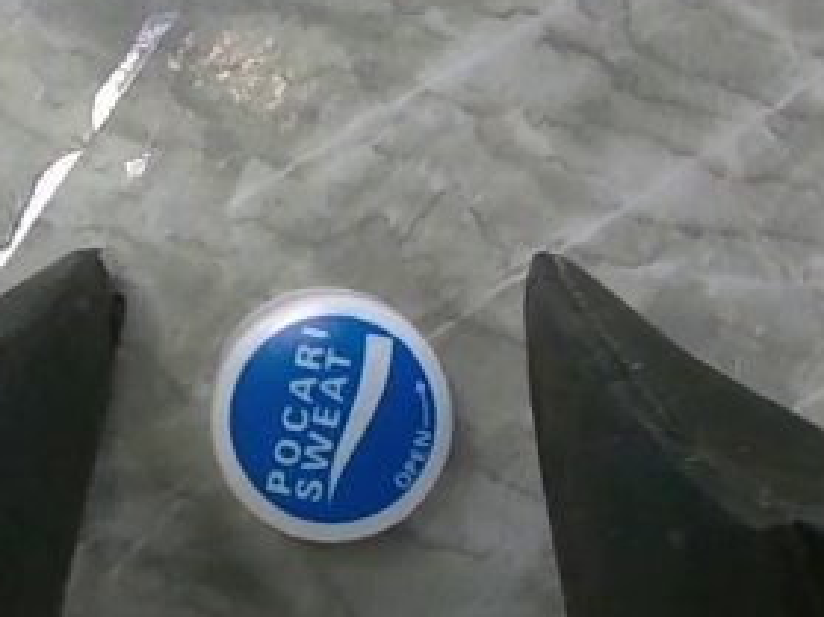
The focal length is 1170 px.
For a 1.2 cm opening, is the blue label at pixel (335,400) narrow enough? no
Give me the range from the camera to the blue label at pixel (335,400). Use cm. Somewhere near 14.0 cm.
